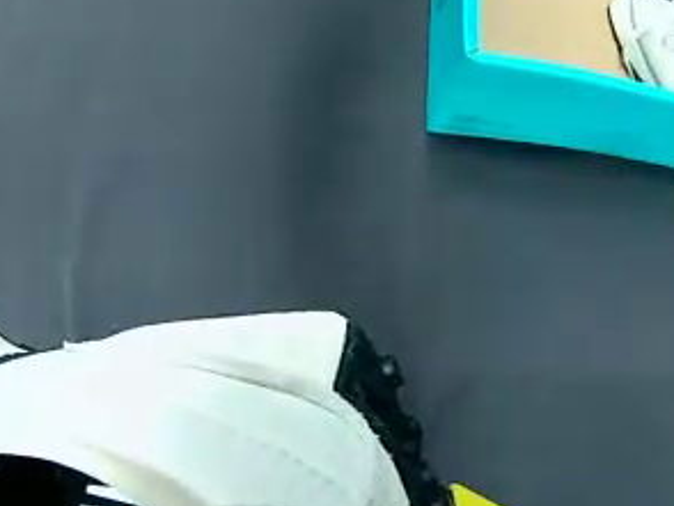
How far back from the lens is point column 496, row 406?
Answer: Around 35.0 cm
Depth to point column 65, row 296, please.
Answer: Around 37.4 cm
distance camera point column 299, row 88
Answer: Around 37.5 cm
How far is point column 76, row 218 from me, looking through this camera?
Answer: Around 37.8 cm
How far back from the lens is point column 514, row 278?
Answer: Around 35.6 cm
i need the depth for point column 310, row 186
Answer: Around 36.9 cm
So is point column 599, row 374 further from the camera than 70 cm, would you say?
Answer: No
